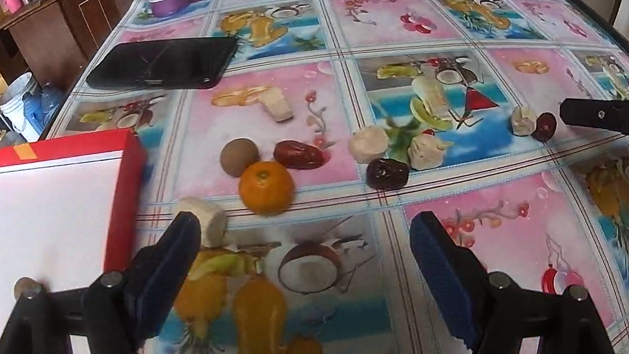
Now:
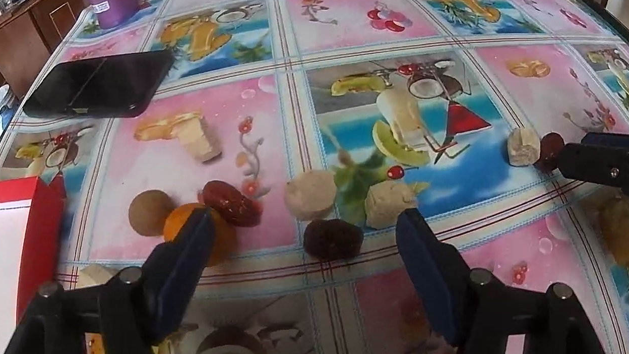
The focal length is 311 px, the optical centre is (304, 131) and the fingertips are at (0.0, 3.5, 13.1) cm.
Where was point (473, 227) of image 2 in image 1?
[487, 174]
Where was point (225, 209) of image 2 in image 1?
[300, 156]
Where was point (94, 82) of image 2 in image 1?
[165, 59]
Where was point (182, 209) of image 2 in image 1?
[265, 155]
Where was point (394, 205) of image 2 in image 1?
[431, 150]
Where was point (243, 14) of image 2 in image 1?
[294, 12]
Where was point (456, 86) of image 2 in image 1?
[472, 77]
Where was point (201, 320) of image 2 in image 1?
[284, 238]
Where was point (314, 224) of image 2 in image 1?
[372, 164]
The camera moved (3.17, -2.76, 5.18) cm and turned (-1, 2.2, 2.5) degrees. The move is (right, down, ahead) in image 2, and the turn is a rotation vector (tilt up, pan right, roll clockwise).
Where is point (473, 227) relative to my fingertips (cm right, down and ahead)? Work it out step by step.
Same point in image 1: (487, 174)
Lens distortion: too large to triangulate
Depth by eye: about 13.3 cm
Right of the camera: about 8.4 cm
Down from the camera: about 4.8 cm
Offset = (right, down, depth) - fingertips = (8.4, 4.8, 13.3) - (0.0, 3.5, 13.1) = (8.4, 1.3, 0.2) cm
Is that point where the fingertips would close? no
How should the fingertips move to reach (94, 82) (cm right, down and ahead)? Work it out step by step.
Same point in image 1: (165, 59)
Lens distortion: too large to triangulate
Depth by eye: about 23.0 cm
Right of the camera: about -18.9 cm
Down from the camera: about -4.4 cm
Offset = (right, down, depth) - fingertips = (-18.9, -4.4, 23.0) - (0.0, 3.5, 13.1) = (-18.9, -7.9, 9.9) cm
Is that point where the fingertips would close? no
